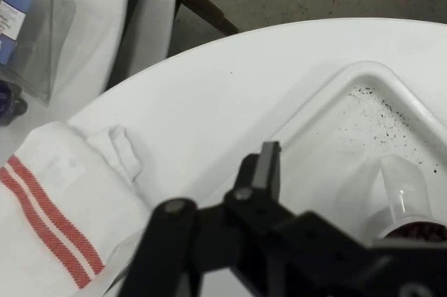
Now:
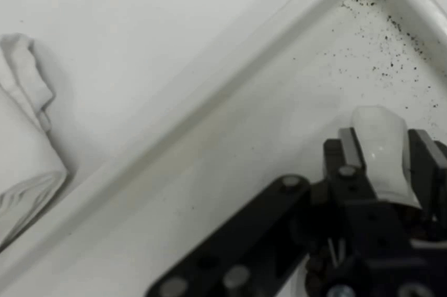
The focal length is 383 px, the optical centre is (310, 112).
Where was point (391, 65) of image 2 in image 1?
[387, 135]
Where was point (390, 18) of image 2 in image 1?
[384, 102]
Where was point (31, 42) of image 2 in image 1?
[124, 130]
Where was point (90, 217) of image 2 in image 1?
hidden
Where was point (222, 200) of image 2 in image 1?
hidden
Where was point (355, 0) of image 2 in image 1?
[358, 90]
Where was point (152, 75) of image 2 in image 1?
[214, 149]
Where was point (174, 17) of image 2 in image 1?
[228, 107]
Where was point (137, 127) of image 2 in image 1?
[204, 188]
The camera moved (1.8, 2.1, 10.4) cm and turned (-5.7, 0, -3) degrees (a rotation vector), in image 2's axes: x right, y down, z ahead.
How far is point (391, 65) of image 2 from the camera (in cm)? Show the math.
Match in image 1: (387, 135)
Lens distortion: small
With the camera's turn undone = (387, 135) rotated by (5.7, 0, 3) degrees = (387, 101)
Parallax in y = 101 - 65 = 36 px
Pixels from centre = 101 - 112 = -11 px
Depth = (focal length * move down - pixels from centre * move ahead) / parallax = (383 * 2.1 - (-11) * 10.4) / 36 = (804.3 - (-114.4)) / 36 = 918.7 / 36 = 25.5 cm
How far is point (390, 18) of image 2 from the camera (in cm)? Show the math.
Match in image 1: (384, 102)
Lens distortion: small
With the camera's turn undone = (384, 102) rotated by (5.7, 0, 3) degrees = (386, 68)
Parallax in y = 68 - 18 = 50 px
Pixels from centre = 68 - 112 = -44 px
Depth = (focal length * move down - pixels from centre * move ahead) / parallax = (383 * 2.1 - (-44) * 10.4) / 50 = (804.3 - (-457.6)) / 50 = 1261.9 / 50 = 25.2 cm
